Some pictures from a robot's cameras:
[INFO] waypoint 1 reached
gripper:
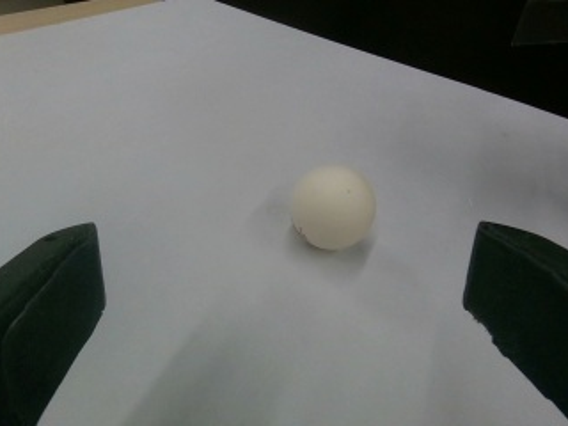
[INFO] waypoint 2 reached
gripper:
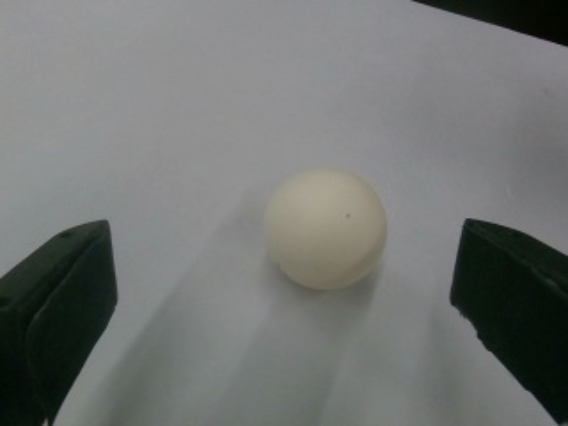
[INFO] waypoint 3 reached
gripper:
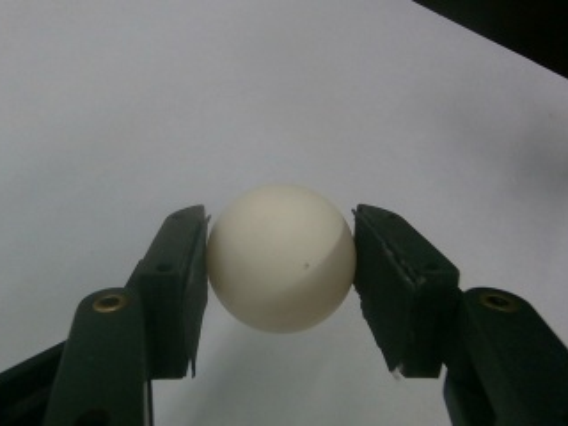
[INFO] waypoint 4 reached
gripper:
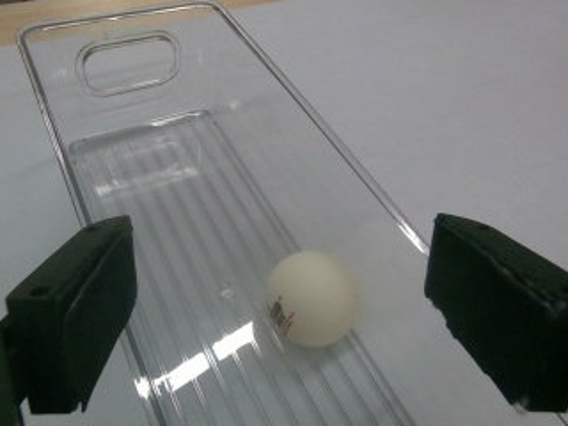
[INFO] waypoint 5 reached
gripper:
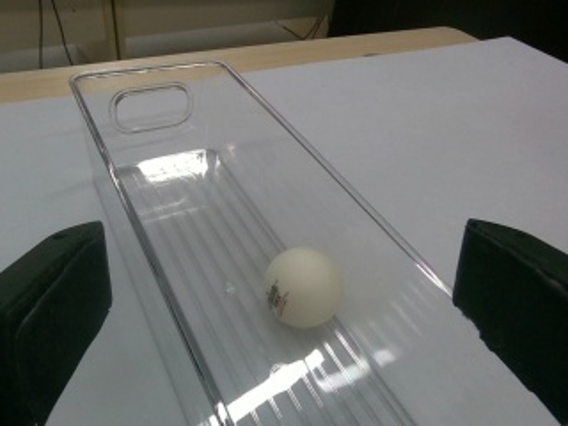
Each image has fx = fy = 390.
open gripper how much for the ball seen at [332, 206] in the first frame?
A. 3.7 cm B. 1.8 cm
A

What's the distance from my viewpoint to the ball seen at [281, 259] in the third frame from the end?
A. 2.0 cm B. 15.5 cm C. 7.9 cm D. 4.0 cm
C

